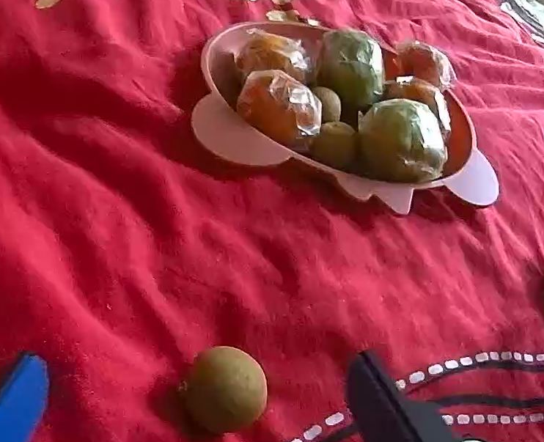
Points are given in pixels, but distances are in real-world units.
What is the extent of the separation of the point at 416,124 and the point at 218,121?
8.7cm

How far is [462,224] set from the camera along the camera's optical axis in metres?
0.210

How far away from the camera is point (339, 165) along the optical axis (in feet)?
0.662

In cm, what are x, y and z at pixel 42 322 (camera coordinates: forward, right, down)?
(11.7, -6.6, 2.9)

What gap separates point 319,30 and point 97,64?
143mm

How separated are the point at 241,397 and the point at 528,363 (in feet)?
0.443

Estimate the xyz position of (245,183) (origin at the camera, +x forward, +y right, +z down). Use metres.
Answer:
(0.182, -0.010, -0.015)

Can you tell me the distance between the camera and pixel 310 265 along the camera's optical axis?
0.168 meters

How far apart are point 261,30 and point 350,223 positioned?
12.1 cm

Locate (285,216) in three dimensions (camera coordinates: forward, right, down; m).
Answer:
(0.178, 0.005, -0.002)

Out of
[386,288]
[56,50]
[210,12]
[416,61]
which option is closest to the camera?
[386,288]

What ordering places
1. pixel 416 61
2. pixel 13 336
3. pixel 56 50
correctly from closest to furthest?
pixel 13 336, pixel 56 50, pixel 416 61

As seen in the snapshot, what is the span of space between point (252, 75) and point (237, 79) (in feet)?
0.072

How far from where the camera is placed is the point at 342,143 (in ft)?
0.663

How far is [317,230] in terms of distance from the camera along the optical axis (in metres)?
0.178

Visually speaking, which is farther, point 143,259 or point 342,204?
point 342,204

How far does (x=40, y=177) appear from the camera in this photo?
156 millimetres

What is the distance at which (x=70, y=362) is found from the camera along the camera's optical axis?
0.113 metres

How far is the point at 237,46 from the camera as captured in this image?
0.238m

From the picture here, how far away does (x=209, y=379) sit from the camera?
0.394 ft

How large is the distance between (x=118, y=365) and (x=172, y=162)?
0.291 ft

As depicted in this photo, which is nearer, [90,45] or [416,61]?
[90,45]
